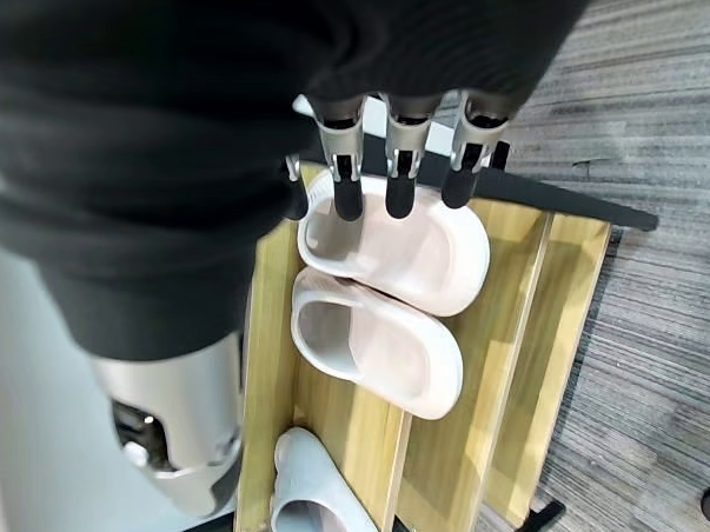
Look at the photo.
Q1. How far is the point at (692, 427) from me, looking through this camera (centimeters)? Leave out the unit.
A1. 48.9

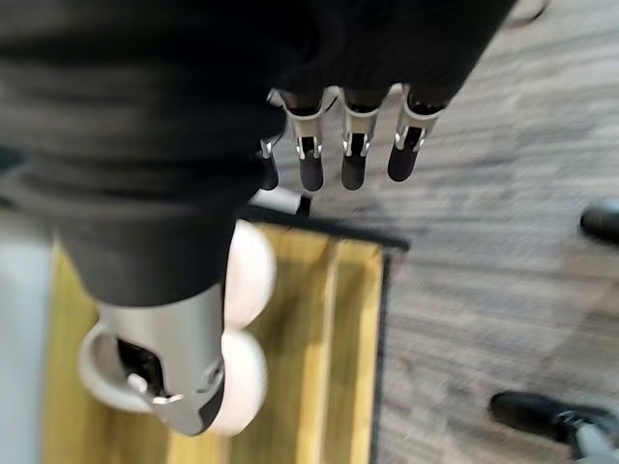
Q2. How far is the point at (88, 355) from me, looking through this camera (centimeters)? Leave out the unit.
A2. 26.4

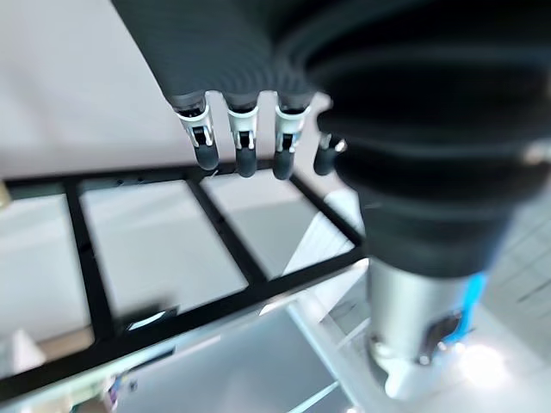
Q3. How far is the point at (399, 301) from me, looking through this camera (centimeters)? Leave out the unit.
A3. 8.2

